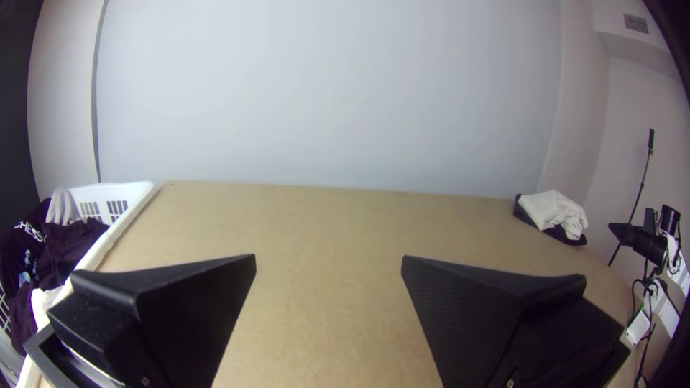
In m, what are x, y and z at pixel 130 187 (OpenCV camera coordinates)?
(-0.451, -0.027, 0.435)

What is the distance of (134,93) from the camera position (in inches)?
20.00

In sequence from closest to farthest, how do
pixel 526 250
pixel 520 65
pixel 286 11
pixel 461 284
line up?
pixel 461 284 < pixel 526 250 < pixel 286 11 < pixel 520 65

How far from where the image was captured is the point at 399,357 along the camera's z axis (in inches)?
8.17

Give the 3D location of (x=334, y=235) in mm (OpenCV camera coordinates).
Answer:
(12, 60, 409)

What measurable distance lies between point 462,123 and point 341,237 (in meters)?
0.61

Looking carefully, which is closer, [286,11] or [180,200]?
[180,200]

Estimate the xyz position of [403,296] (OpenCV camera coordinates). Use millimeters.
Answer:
(98, 125, 291)

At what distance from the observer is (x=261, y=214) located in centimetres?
43.7

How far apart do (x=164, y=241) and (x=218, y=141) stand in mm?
376

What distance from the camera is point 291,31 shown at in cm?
53.1

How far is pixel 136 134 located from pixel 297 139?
0.50 m

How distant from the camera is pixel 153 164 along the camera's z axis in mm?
603

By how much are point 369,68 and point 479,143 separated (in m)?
0.49

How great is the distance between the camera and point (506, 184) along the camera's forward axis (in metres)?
0.86

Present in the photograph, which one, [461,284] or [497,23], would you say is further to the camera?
[497,23]

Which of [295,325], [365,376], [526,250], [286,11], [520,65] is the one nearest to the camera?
[365,376]

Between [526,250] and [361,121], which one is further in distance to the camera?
[361,121]

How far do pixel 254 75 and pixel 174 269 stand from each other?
62.4 centimetres

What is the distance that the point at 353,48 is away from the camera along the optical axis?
57.2 centimetres

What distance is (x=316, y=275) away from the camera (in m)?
0.32

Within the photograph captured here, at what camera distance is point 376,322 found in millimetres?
250

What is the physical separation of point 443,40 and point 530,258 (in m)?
0.65
